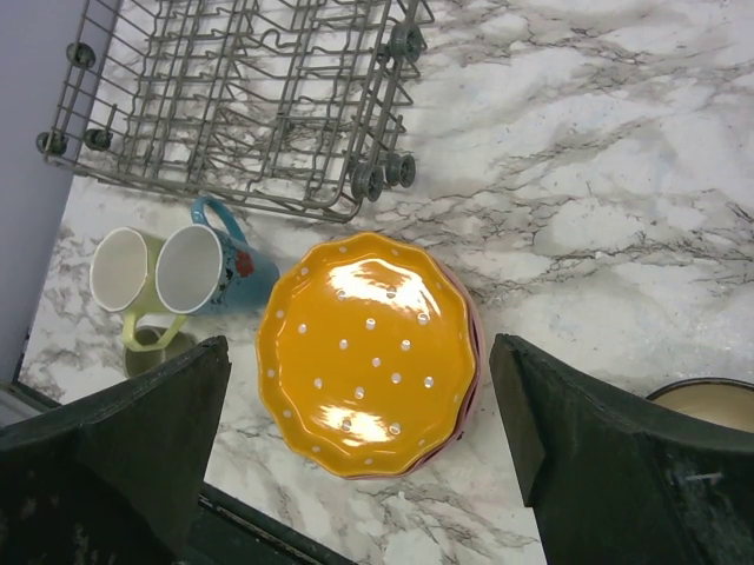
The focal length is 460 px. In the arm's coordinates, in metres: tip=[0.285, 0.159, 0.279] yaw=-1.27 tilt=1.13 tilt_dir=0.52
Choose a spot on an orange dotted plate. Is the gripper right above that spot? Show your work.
Orange dotted plate: pixel (365, 353)
Where the gripper would land: (510, 368)
Gap right in the image ≈ -0.108 m
Gap up in the image ≈ 0.015 m
Image right, in the arm's axes = (cos(yaw), sin(yaw)) = (cos(-1.27), sin(-1.27)) = (0.296, -0.955)
Image up, in the arm's axes = (-sin(yaw), cos(yaw)) = (0.955, 0.296)
Move = gap right × image right + gap up × image up = -0.108 × (0.296, -0.955) + 0.015 × (0.955, 0.296) = (-0.018, 0.108) m
Goal = tip + move = (0.285, 0.159) + (-0.018, 0.108) = (0.267, 0.267) m
Distance to move = √((-0.018)² + 0.108²) = 0.109 m
Lined up (within 0.02 m)? 0.109 ≥ 0.02, so no
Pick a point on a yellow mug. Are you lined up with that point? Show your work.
Yellow mug: pixel (124, 261)
Where the gripper would land: (510, 368)
Gap right in the image ≈ -0.352 m
Gap up in the image ≈ 0.112 m
Image right, in the arm's axes = (cos(yaw), sin(yaw)) = (cos(-1.27), sin(-1.27)) = (0.296, -0.955)
Image up, in the arm's axes = (-sin(yaw), cos(yaw)) = (0.955, 0.296)
Move = gap right × image right + gap up × image up = -0.352 × (0.296, -0.955) + 0.112 × (0.955, 0.296) = (0.003, 0.369) m
Goal = tip + move = (0.285, 0.159) + (0.003, 0.369) = (0.288, 0.528) m
Distance to move = √(0.003² + 0.369²) = 0.369 m
Lined up (within 0.02 m)? 0.369 ≥ 0.02, so no
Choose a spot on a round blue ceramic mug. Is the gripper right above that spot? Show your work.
Round blue ceramic mug: pixel (192, 259)
Where the gripper would land: (510, 368)
Gap right in the image ≈ -0.274 m
Gap up in the image ≈ 0.109 m
Image right, in the arm's axes = (cos(yaw), sin(yaw)) = (cos(-1.27), sin(-1.27)) = (0.296, -0.955)
Image up, in the arm's axes = (-sin(yaw), cos(yaw)) = (0.955, 0.296)
Move = gap right × image right + gap up × image up = -0.274 × (0.296, -0.955) + 0.109 × (0.955, 0.296) = (0.023, 0.294) m
Goal = tip + move = (0.285, 0.159) + (0.023, 0.294) = (0.308, 0.453) m
Distance to move = √(0.023² + 0.294²) = 0.295 m
Lined up (within 0.02 m)? 0.295 ≥ 0.02, so no
